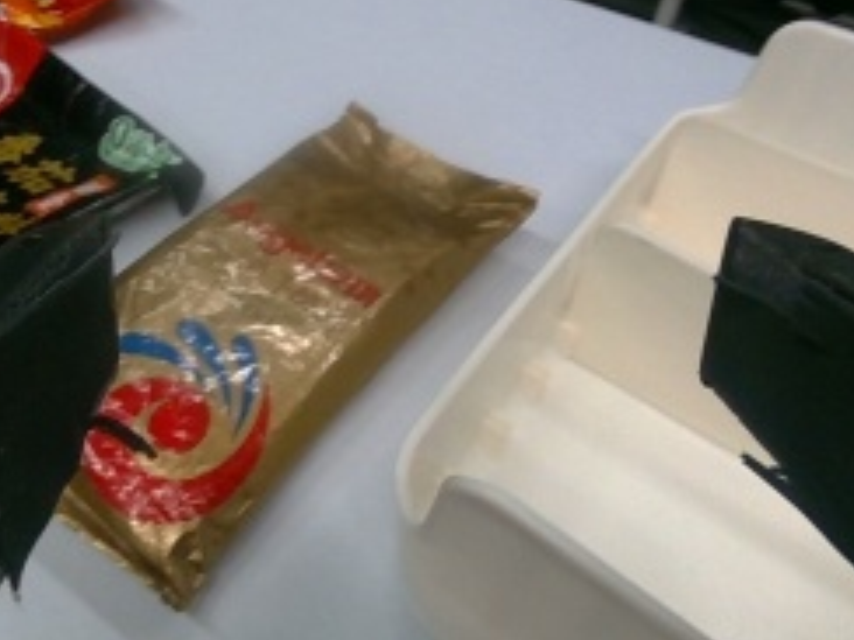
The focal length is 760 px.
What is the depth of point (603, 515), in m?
0.22
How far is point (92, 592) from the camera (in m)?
0.20
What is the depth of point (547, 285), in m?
0.22
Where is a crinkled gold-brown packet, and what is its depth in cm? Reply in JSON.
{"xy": [292, 285], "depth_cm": 24.6}
